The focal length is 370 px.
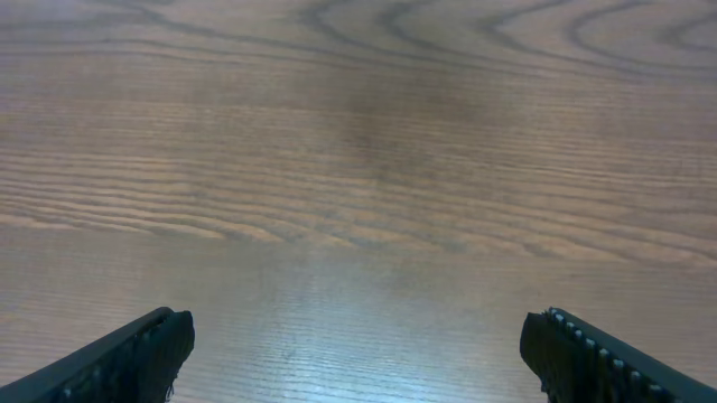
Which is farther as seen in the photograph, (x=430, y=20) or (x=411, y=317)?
(x=430, y=20)

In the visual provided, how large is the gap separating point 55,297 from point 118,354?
1.336 feet

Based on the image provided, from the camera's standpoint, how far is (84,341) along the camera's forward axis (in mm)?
361

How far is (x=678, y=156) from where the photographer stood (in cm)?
37.3

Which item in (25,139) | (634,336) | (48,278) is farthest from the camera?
(25,139)

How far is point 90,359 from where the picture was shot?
65mm

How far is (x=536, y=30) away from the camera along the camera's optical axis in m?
0.399

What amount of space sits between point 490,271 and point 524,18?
0.281 metres

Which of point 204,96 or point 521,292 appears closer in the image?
point 521,292

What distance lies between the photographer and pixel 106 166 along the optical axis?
0.388 metres

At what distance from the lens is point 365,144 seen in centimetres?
38.3

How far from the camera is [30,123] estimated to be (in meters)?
0.398

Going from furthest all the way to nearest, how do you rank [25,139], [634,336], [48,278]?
1. [25,139]
2. [48,278]
3. [634,336]

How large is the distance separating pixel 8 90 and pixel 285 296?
1.282 feet

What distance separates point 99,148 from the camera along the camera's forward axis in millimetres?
392

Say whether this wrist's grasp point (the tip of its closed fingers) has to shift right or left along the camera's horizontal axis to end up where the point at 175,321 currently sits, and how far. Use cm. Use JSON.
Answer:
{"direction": "left", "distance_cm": 4.3}

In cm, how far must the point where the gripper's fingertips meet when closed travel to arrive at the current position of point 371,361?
28.3

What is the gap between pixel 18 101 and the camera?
403 mm

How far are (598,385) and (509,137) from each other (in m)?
0.348

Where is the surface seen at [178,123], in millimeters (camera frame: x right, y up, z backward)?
(-198, 85, -393)

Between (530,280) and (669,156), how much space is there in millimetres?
198

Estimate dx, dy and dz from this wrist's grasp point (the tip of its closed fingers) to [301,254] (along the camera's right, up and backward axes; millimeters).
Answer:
(-59, -19, -273)

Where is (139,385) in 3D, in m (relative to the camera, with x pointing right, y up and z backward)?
(-0.046, -0.038, -0.075)

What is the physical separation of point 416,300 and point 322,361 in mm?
109

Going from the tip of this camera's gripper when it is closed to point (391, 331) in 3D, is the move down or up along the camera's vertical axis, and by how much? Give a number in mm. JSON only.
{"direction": "down", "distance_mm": 93}

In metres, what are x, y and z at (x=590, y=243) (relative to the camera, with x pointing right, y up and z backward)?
(0.230, -0.041, -0.361)

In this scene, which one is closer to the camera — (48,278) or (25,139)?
(48,278)
